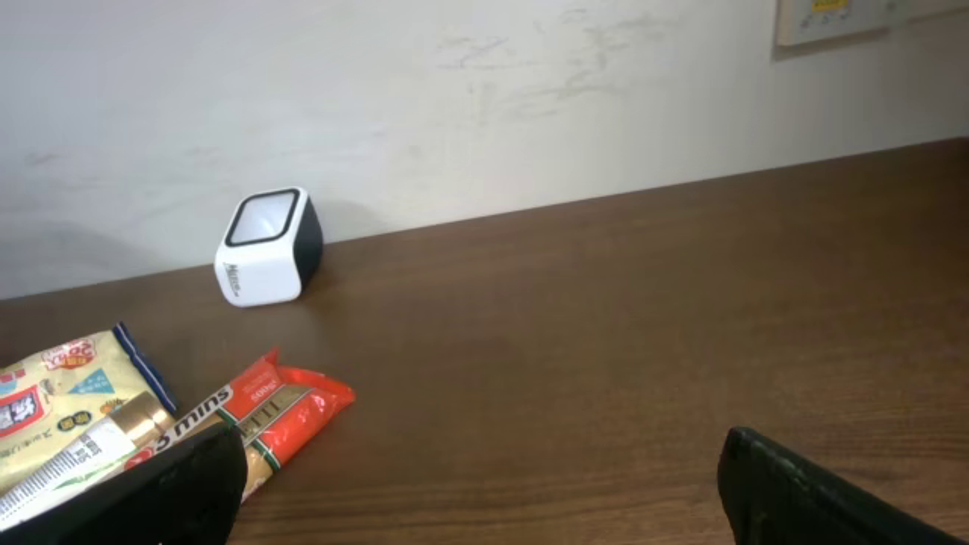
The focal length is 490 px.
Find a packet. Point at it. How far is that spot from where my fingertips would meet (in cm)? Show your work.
Where the fingertips would meet: pixel (479, 451), depth ≈ 9.5 cm
Packet: pixel (277, 401), depth ≈ 33.0 cm
Forward = object depth - fingertip depth = 33.0 - 9.5 = 23.5 cm
Right of the fingertips ≈ -13.6 cm
Down from the fingertips ≈ 5.4 cm
Straight-line distance = sqrt(forward^2 + right^2 + down^2) = sqrt(23.5^2 + (-13.6)^2 + 5.4^2) = 27.7 cm
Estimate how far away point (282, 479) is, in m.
0.315
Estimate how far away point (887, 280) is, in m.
0.382
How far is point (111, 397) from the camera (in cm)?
38.2
